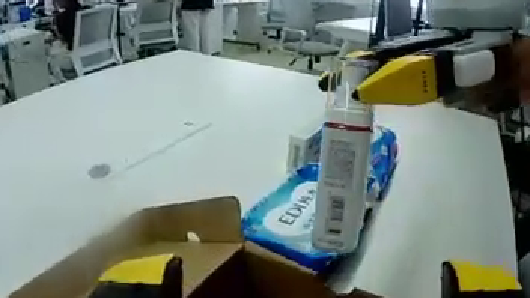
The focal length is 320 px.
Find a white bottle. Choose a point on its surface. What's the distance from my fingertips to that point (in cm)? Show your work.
Where the fingertips would meet: pixel (307, 237), depth ≈ 12.4 cm
White bottle: pixel (347, 133), depth ≈ 17.6 cm
Ahead = object depth − fingertip depth = 17.6 − 12.4 = 5.2 cm
Right of the fingertips ≈ 2.1 cm
Down from the fingertips ≈ -4.1 cm
Straight-line distance = √(ahead² + right² + down²) = √(5.2² + 2.1² + (-4.1)²) = 6.9 cm
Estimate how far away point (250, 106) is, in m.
0.709
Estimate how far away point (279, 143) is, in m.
0.562
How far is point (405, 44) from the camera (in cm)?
23.1
